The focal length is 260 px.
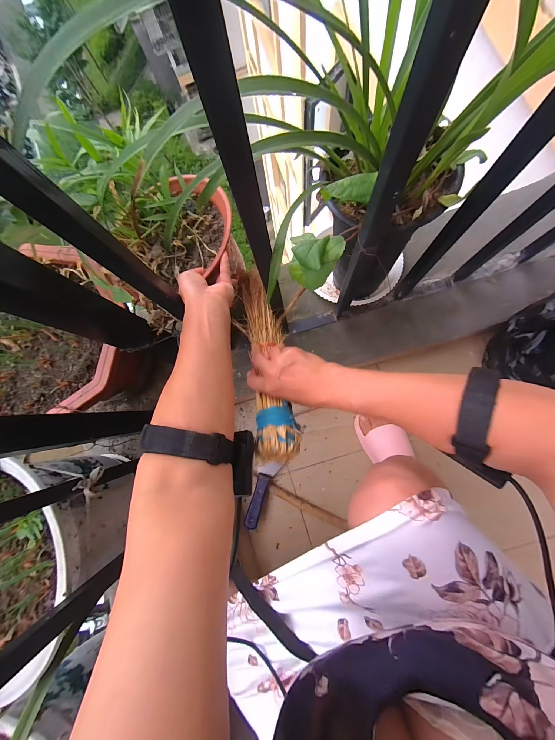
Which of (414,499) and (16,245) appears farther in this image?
(16,245)

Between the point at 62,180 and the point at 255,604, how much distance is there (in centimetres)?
64.9

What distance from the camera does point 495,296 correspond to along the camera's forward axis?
54.8 cm

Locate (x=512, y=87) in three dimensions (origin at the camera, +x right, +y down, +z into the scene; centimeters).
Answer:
(17.7, -21.4, 19.5)

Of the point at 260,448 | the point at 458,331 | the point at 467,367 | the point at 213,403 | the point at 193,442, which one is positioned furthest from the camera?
the point at 467,367

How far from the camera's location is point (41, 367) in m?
0.418

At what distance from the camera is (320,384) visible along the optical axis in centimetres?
30.2

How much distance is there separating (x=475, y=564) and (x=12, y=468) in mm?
543

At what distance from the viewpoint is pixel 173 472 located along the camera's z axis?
21.4cm

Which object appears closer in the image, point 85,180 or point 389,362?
point 85,180

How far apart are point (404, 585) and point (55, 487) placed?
1.312ft

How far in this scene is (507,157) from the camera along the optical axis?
247mm

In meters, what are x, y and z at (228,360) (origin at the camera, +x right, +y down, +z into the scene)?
(-0.054, -0.011, 0.288)

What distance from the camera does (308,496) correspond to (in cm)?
64.6

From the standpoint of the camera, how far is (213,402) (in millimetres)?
252

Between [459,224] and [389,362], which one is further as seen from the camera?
[389,362]

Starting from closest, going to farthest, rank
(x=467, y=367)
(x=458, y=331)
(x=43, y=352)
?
(x=43, y=352) < (x=458, y=331) < (x=467, y=367)

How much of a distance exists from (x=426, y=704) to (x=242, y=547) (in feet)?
1.754

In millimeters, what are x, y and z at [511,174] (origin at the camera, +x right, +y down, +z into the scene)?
(233, -195, 257)

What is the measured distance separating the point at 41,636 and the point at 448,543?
404 millimetres

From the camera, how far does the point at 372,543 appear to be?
0.855 ft

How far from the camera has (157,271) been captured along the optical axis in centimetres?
40.8

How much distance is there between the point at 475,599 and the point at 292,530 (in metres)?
0.480
